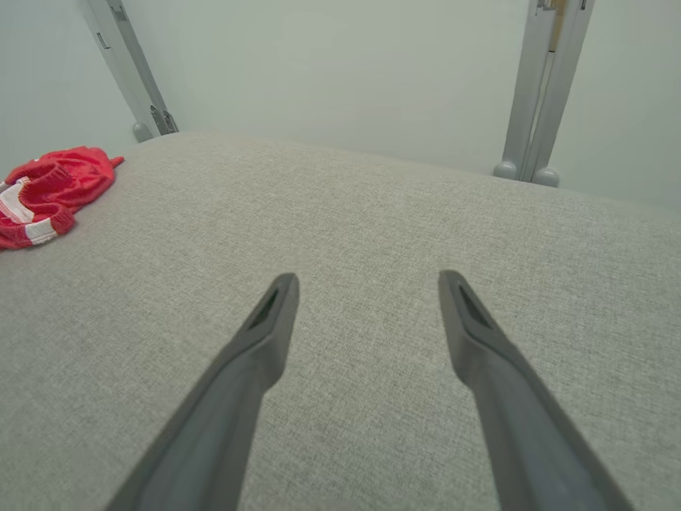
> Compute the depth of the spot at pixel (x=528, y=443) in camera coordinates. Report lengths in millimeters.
59 millimeters
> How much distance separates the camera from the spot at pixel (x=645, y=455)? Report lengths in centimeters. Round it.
14 centimeters
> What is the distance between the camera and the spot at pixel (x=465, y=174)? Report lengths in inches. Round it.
14 inches
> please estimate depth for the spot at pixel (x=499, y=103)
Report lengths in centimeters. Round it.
55 centimeters
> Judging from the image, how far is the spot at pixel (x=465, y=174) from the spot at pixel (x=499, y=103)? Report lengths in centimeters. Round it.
28 centimeters
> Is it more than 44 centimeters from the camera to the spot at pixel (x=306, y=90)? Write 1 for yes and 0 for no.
1
